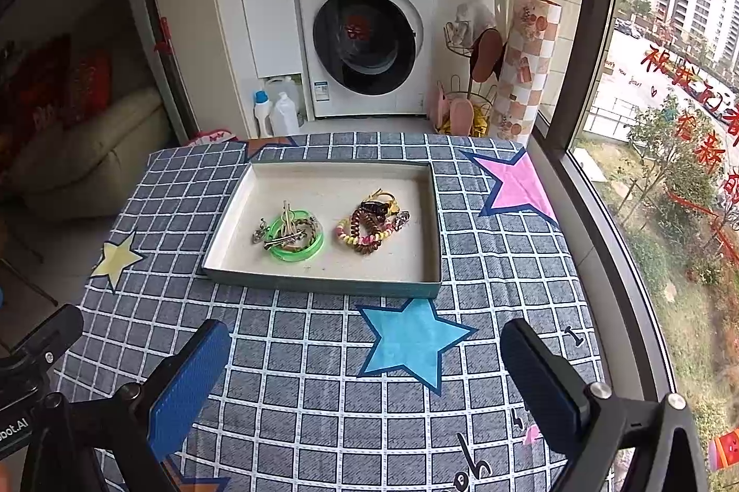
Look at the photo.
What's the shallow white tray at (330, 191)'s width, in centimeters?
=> 30.4 cm, roughly.
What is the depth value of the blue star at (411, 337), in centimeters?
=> 33.9 cm from the camera.
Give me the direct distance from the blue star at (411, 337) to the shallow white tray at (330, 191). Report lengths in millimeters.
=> Approximately 253 mm.
